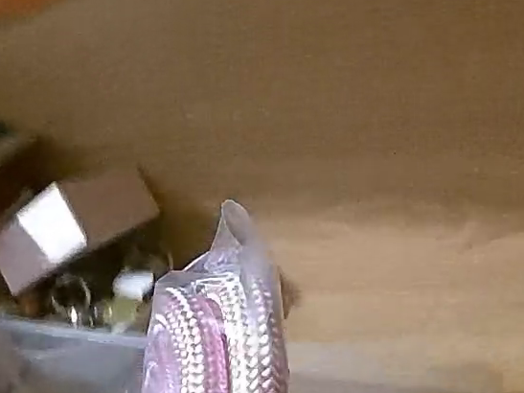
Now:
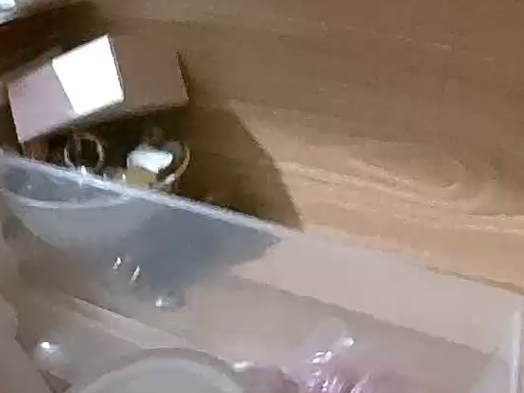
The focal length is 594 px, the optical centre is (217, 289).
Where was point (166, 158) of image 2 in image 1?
[147, 278]
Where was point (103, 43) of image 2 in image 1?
[55, 191]
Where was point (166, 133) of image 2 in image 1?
[144, 252]
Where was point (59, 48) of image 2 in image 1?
[27, 194]
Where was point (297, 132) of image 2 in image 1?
[273, 214]
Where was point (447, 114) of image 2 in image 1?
[409, 159]
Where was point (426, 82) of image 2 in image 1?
[379, 134]
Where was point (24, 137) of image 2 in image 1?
[15, 290]
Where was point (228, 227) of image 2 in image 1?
hidden
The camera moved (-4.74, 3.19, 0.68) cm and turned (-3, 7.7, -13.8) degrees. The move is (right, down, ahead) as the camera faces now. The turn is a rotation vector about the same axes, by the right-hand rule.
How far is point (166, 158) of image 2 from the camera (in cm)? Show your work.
Same point in image 1: (147, 278)
Lens distortion: small
Corrected for the turn = (147, 278) rotated by (3, -7.7, 13.8) degrees = (73, 220)
Parallax in x = 73 − 166 = -93 px
Pixels from centre = 73 − 217 = -144 px
Depth = (focal length × move right − pixels from centre × move ahead) ÷ parallax = (594 × (-4.74) − (-144) × 0.68) ÷ (-93) = (-2815.56 − (-97.92)) ÷ (-93) = -2717.64 ÷ (-93) = 29.2 cm
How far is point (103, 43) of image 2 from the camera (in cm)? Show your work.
Same point in image 1: (55, 191)
Lens distortion: too large to triangulate
Depth by eye ≈ 26.1 cm
